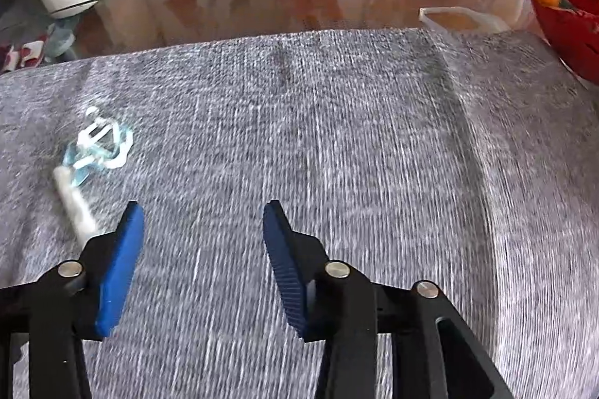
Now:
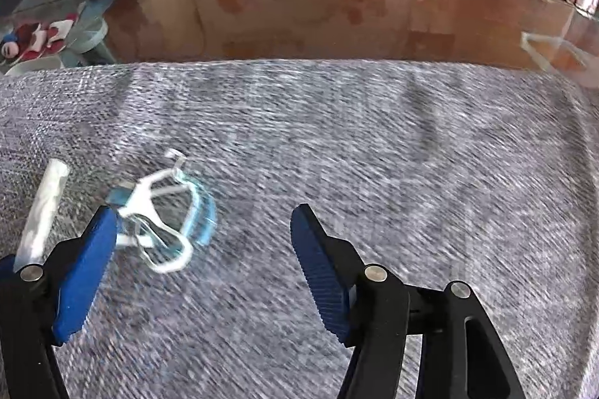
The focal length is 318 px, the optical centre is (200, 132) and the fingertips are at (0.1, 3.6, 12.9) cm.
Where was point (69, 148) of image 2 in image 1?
[50, 114]
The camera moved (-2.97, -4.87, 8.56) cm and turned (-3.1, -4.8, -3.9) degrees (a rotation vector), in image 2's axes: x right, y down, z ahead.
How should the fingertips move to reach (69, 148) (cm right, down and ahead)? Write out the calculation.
In image 1: (50, 114)
Lens distortion: too large to triangulate
Depth ≈ 18.9 cm
Right of the camera ≈ -8.3 cm
Down from the camera ≈ 1.0 cm
From the fingertips = (right, down, depth) − fingertips = (-8.3, 1.0, 18.9) − (0.1, 3.6, 12.9) = (-8.4, -2.6, 6.0) cm
Between the fingers? no
